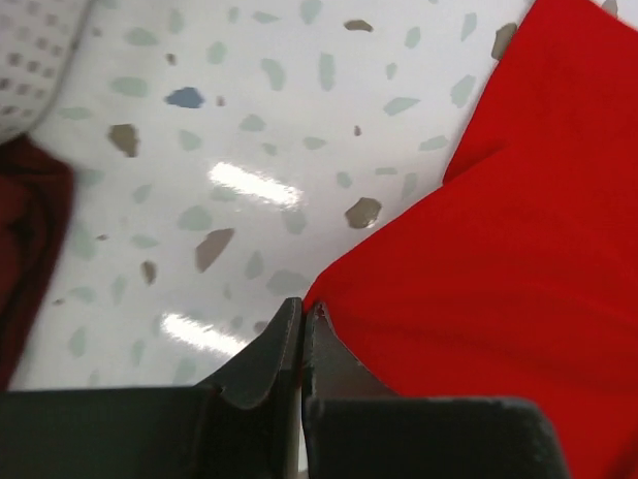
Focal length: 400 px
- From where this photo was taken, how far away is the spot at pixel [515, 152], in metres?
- Around 0.197 m
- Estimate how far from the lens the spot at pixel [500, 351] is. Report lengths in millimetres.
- Around 198 mm
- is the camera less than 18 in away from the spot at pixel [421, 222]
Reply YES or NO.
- YES
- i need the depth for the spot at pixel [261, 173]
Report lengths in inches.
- Around 8.2 in
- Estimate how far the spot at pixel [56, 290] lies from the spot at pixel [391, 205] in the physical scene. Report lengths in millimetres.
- Around 183 mm
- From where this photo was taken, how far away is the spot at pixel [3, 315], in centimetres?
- Around 19.8 cm
